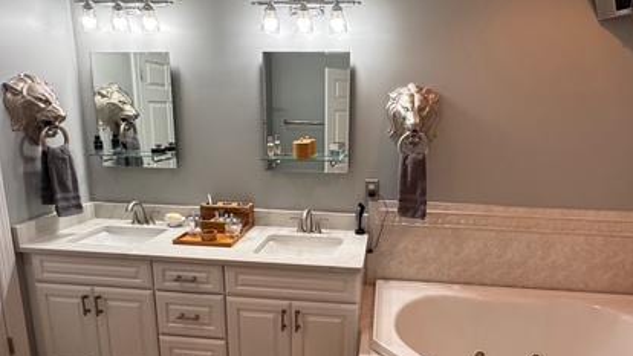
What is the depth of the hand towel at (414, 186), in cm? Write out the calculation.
Opposite edges: (414, 153), (412, 219)
Actual size ~ 36.3 cm
Size in the image = sqrt((414 - 412)**2 + (219 - 153)**2) = 66 px
Focal length ~ 400 px
Depth = focal length * actual size / size in the image = 400 * 36.3 / 66 = 220.0 cm
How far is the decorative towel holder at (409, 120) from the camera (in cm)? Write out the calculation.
Opposite edges: (409, 82), (409, 149)
Actual size ~ 36.3 cm
Size in the image = 149 - 82 = 67 px
Depth = focal length * actual size / size in the image = 400 * 36.3 / 67 = 216.7 cm
